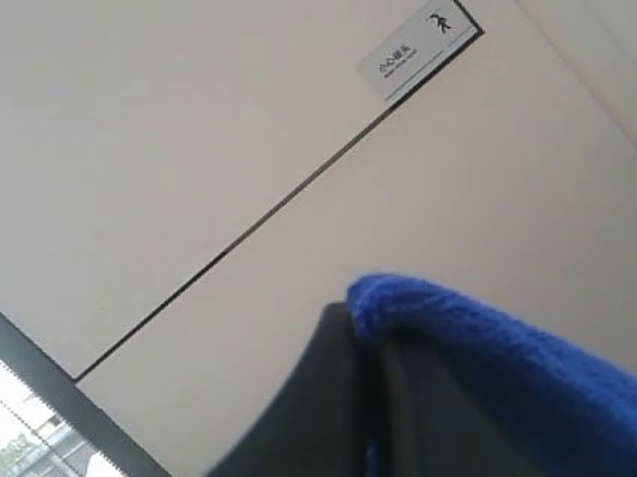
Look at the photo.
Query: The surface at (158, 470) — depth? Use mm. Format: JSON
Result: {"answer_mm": 1110}
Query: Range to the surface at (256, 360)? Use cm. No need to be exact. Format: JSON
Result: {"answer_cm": 104}
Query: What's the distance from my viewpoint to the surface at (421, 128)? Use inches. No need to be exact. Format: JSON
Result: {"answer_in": 37}
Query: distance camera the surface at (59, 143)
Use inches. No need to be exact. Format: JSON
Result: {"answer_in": 37}
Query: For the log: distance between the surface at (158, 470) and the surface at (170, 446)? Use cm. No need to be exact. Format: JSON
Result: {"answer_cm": 4}
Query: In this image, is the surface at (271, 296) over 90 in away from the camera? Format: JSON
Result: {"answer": false}
